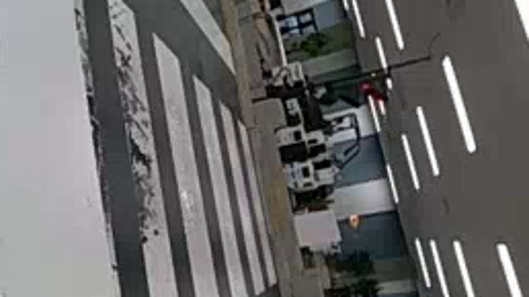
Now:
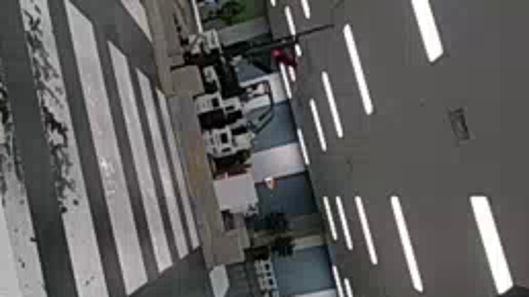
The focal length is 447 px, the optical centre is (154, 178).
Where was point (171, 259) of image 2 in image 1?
[247, 295]
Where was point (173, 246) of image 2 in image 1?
[249, 282]
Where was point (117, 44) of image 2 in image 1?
[202, 77]
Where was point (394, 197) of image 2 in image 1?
[502, 245]
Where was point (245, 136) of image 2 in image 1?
[327, 170]
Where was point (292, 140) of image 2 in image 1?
[379, 176]
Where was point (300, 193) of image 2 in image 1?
[388, 233]
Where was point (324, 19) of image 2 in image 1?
[420, 51]
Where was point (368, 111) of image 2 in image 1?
[469, 149]
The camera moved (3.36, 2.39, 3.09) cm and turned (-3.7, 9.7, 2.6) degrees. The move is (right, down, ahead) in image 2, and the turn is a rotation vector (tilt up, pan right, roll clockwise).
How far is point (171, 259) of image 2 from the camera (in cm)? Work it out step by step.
Match in image 1: (247, 295)
Lens distortion: small
Corrected for the turn = (247, 295) rotated by (3.7, -9.7, -2.6) degrees = (174, 260)
Shift in x = 174 − 171 = 3 px, too small to triangulate
Estimated depth ≈ 455.6 cm
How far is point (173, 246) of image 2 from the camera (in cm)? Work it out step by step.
Match in image 1: (249, 282)
Lens distortion: small
Corrected for the turn = (249, 282) rotated by (3.7, -9.7, -2.6) degrees = (175, 247)
Shift in x = 175 − 173 = 2 px, too small to triangulate
Estimated depth ≈ 475.3 cm
